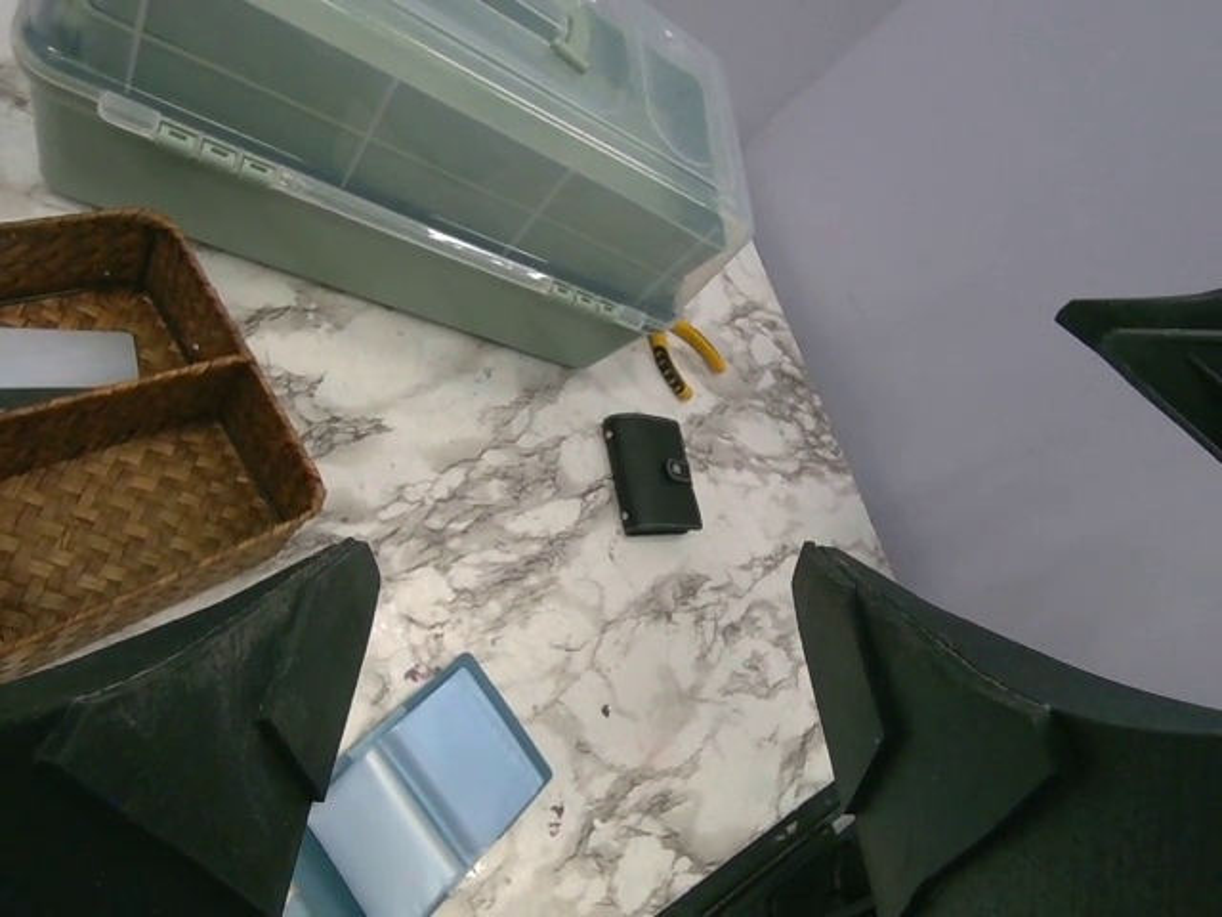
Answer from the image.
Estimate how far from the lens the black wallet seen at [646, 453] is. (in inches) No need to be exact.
approximately 25in

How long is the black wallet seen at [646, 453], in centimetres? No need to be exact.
approximately 11cm

